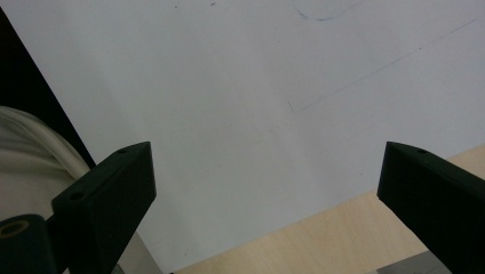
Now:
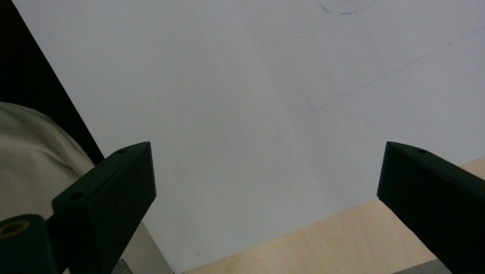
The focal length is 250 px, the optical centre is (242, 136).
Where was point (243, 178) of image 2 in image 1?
[228, 179]
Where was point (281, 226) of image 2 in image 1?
[267, 225]
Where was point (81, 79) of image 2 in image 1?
[71, 84]
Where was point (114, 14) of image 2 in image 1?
[102, 21]
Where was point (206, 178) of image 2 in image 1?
[193, 179]
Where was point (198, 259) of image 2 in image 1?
[187, 259]
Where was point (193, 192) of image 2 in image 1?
[181, 193]
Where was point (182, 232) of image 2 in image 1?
[170, 232]
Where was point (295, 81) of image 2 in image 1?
[277, 84]
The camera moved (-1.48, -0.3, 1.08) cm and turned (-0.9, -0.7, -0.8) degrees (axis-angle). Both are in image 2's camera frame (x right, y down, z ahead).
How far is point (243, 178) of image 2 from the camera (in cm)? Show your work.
Same point in image 1: (228, 179)
Lens distortion: small
Corrected for the turn = (228, 179) rotated by (0.9, 0.7, 0.8) degrees = (231, 175)
Disparity in x = 231 - 243 = -12 px
Pixels from centre = 231 - 242 = -11 px
Depth = (focal length * move right - pixels from centre * move ahead) / disparity = (250 * (-1.48) - (-11) * 1.08) / (-12) = (-370 - (-11.88)) / (-12) = -358.12 / (-12) = 29.8 cm
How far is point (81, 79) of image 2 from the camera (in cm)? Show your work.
Same point in image 1: (71, 84)
Lens distortion: small
Corrected for the turn = (71, 84) rotated by (0.9, 0.7, 0.8) degrees = (76, 78)
Disparity in x = 76 - 81 = -5 px, too small to triangulate
Depth ~ 30.3 cm
